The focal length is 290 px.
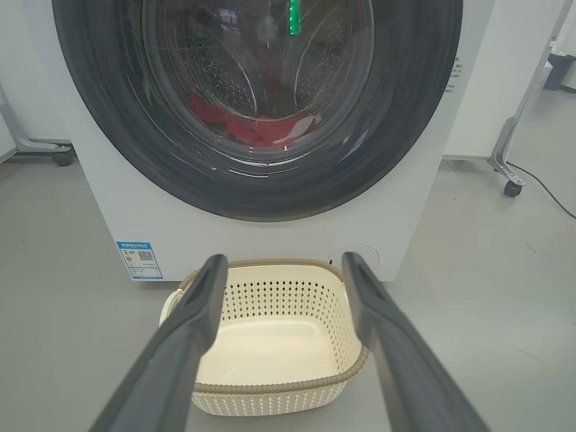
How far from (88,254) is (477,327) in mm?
875

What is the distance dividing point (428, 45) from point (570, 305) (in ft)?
2.09

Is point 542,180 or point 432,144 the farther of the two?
point 542,180

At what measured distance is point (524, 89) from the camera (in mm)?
920

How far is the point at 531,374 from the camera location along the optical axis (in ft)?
1.59

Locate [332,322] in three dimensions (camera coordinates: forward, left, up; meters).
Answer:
(0.502, -0.077, -0.185)

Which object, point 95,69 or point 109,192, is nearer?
point 95,69

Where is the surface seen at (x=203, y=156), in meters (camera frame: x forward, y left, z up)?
(0.418, 0.120, 0.084)

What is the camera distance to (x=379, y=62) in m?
0.37

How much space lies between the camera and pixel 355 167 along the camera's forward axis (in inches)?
16.31

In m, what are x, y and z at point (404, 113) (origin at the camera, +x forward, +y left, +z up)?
(0.380, -0.147, 0.130)

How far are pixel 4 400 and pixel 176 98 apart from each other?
548 millimetres

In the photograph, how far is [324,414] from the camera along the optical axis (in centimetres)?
43.3

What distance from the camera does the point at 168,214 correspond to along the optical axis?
49.3 cm

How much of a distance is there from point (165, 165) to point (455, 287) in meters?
0.63

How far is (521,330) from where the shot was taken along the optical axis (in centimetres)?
55.5

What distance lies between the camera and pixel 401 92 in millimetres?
374

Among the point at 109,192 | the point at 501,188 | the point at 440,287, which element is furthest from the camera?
the point at 501,188

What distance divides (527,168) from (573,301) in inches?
28.17

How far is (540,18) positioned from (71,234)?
139.3 cm

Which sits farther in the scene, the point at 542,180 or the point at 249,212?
the point at 542,180

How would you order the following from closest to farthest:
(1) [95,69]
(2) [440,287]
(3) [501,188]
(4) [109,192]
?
1. (1) [95,69]
2. (4) [109,192]
3. (2) [440,287]
4. (3) [501,188]

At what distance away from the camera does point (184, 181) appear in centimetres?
41.6
